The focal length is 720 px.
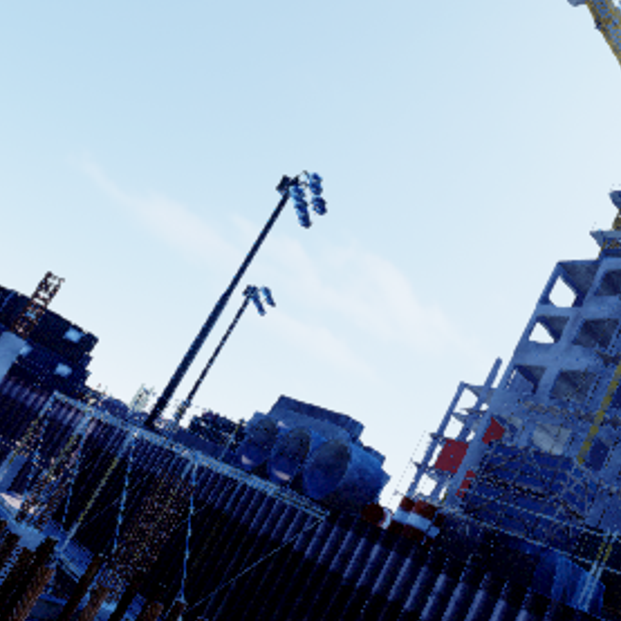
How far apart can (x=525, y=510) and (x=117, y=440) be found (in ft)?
57.0

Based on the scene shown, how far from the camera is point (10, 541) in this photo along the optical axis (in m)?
1.99

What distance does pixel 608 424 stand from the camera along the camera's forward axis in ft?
129

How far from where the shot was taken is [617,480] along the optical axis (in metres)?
36.8

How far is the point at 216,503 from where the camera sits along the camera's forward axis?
772 inches

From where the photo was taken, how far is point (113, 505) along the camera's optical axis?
953 inches

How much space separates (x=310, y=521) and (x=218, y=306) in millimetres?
13812

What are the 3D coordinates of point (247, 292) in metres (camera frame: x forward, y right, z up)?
(47.67, -3.57, 0.83)

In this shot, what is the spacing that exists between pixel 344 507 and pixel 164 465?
7511 millimetres

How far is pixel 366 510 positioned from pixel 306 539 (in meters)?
1.56

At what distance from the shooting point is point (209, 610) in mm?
17218

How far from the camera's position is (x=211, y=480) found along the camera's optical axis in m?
20.5

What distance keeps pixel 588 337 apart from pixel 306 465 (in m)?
36.6

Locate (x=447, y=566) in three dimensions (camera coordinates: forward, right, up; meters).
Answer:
(12.59, 2.50, -4.74)

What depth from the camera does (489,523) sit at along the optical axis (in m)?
13.5

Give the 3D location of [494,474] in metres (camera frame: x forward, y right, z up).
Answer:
(14.26, 3.81, -3.42)

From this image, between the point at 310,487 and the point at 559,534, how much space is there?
714 centimetres

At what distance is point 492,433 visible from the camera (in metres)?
75.8
